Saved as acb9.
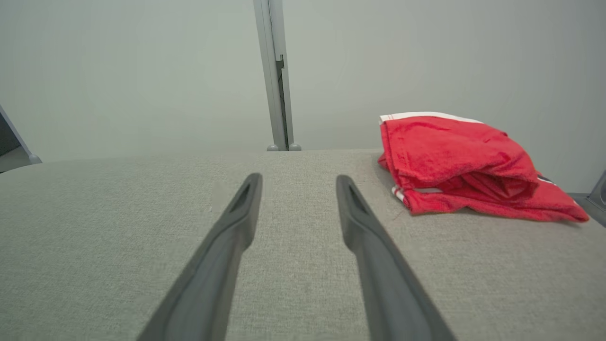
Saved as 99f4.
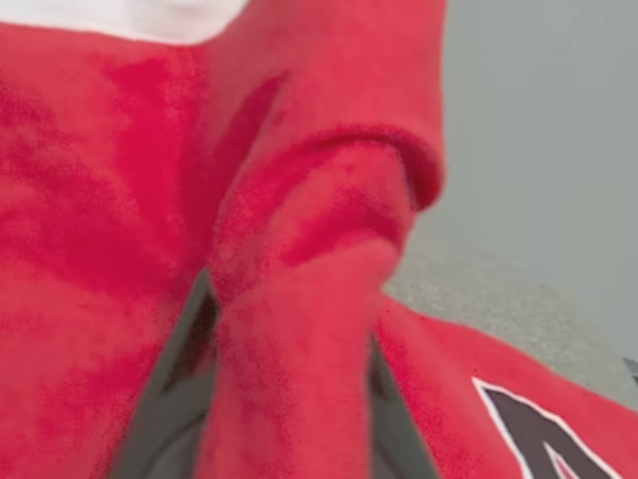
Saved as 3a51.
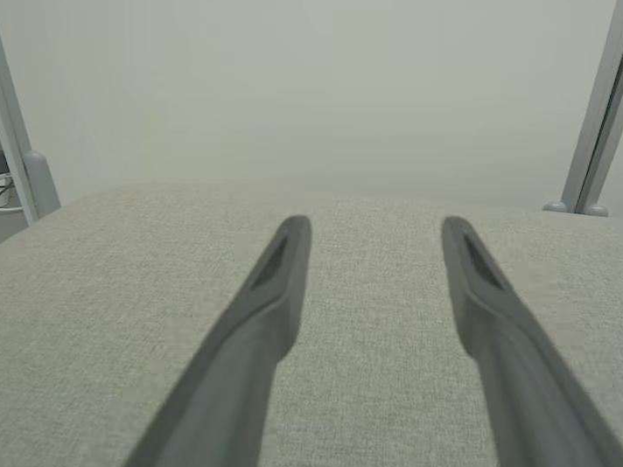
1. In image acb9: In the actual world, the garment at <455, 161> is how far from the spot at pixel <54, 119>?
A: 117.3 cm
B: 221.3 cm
A
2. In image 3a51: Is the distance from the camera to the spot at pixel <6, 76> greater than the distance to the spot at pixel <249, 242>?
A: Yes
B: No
A
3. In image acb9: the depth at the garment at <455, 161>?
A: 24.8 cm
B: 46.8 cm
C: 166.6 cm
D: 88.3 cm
A
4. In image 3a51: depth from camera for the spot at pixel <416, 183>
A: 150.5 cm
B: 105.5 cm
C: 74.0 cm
C
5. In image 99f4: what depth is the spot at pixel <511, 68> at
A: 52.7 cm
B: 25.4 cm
A
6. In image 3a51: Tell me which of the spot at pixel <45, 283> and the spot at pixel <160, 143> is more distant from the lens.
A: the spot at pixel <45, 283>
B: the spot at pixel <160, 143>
B
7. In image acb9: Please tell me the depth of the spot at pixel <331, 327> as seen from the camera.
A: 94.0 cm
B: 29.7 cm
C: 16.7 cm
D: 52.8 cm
C
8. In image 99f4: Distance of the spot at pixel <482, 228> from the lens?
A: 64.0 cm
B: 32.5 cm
A
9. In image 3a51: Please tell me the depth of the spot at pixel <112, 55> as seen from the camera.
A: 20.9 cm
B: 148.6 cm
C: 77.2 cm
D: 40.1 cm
C
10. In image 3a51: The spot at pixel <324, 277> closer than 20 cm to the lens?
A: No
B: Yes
A
